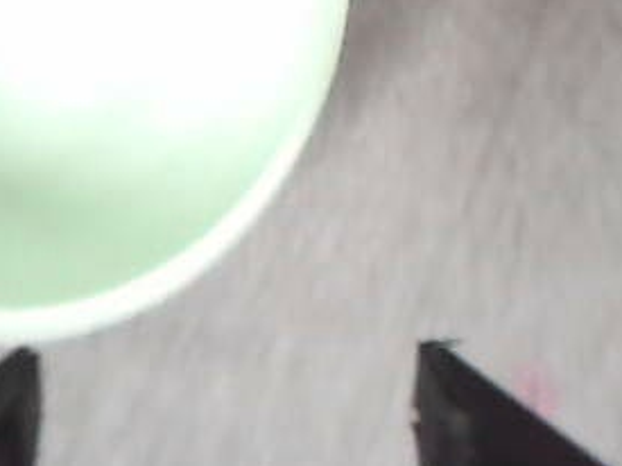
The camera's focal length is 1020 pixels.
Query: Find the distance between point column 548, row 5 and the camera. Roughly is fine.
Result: 9 inches
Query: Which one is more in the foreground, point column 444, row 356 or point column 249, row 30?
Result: Point column 444, row 356
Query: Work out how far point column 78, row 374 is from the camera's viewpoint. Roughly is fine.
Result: 10 inches
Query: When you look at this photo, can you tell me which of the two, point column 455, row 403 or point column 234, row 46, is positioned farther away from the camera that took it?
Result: Point column 234, row 46
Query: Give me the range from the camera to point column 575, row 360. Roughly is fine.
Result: 9 inches
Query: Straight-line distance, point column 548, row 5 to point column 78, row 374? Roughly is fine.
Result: 6 inches
